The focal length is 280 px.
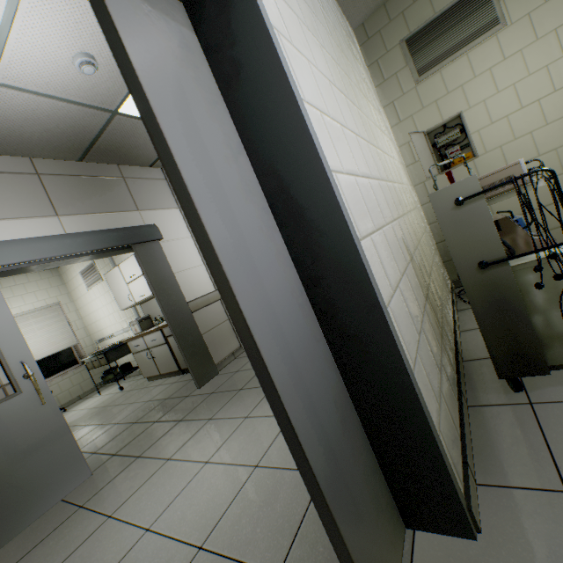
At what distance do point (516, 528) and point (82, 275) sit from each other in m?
8.19

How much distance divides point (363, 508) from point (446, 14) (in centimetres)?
420

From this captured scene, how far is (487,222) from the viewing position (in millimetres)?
1345

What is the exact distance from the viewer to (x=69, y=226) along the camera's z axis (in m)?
3.22

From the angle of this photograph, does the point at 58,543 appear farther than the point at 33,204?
No

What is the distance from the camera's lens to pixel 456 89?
9.80 feet

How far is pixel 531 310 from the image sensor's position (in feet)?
4.53

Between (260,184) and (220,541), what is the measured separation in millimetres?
1693

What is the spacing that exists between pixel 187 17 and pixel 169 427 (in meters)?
3.30

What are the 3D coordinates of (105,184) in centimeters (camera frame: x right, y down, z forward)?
(-233, -129, 372)

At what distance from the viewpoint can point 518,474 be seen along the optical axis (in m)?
1.12

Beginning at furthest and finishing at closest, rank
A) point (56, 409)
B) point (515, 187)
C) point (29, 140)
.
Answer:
1. point (29, 140)
2. point (56, 409)
3. point (515, 187)

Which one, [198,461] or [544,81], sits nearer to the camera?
[198,461]

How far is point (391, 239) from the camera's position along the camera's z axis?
140 centimetres

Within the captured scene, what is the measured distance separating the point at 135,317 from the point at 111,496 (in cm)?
453

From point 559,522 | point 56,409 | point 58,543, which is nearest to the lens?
point 559,522

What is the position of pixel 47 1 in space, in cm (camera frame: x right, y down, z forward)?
(-151, -181, 182)

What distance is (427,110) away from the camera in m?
3.15

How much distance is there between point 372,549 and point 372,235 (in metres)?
1.05

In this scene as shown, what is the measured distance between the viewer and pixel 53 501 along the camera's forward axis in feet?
7.88

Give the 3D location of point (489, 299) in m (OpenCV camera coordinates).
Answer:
(1.05, 0.09, 1.42)

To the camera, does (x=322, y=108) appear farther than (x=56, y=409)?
No

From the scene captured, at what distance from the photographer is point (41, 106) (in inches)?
100
